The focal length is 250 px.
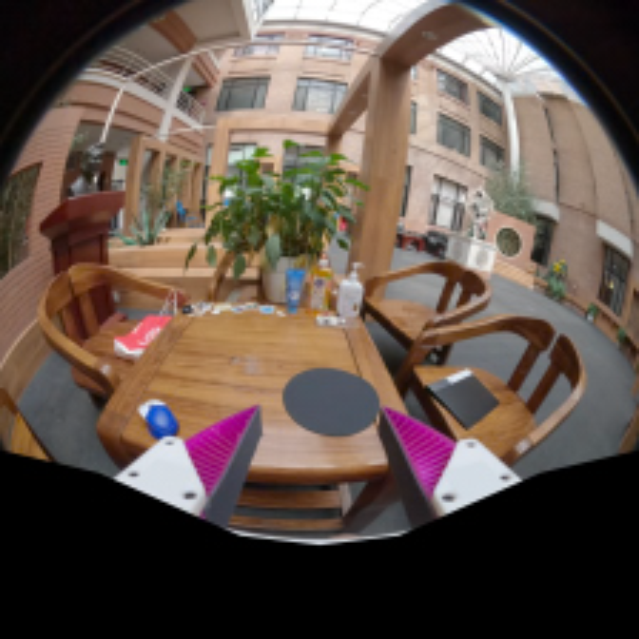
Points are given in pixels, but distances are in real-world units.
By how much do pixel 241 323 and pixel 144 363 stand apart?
1.145ft

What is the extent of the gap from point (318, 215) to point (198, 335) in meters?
0.767

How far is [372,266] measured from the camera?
196.0 cm

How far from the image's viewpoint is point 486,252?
467.0cm

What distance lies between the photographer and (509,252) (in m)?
5.911

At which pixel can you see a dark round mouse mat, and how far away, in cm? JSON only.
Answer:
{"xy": [332, 403], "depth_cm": 51.6}

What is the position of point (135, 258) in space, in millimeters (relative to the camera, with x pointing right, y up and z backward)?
(-1943, 637, -2030)

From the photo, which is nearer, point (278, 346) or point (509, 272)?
point (278, 346)

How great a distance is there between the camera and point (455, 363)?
1.766 meters

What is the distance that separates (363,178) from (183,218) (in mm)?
6057

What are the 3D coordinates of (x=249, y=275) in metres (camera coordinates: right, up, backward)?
(-0.527, 0.326, -1.806)

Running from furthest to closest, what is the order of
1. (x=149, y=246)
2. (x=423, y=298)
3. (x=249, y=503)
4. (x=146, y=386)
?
(x=423, y=298), (x=149, y=246), (x=249, y=503), (x=146, y=386)

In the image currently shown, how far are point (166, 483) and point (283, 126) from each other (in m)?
5.204

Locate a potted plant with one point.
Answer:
(280,206)

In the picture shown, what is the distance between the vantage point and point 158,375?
50.2 cm

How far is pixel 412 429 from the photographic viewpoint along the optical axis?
0.123 metres

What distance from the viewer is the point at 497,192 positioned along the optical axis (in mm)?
5966

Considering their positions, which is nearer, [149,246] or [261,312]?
[261,312]

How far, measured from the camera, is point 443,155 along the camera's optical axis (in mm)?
5815

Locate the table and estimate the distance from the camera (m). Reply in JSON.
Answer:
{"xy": [243, 366], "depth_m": 0.594}
